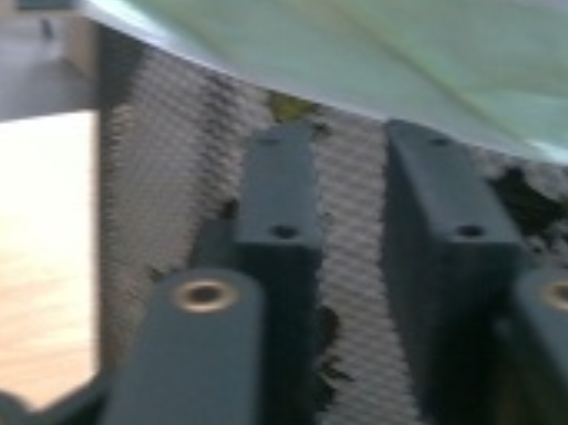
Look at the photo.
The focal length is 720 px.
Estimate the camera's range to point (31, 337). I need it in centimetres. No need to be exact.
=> Close to 36 centimetres.
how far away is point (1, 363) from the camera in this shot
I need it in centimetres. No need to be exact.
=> Depth: 34 centimetres.
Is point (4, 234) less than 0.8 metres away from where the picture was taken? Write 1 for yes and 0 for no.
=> 1
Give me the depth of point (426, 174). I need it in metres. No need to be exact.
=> I'd say 0.09 metres.
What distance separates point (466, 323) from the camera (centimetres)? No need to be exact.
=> Its depth is about 8 centimetres.
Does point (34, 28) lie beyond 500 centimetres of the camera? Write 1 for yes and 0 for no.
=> 0
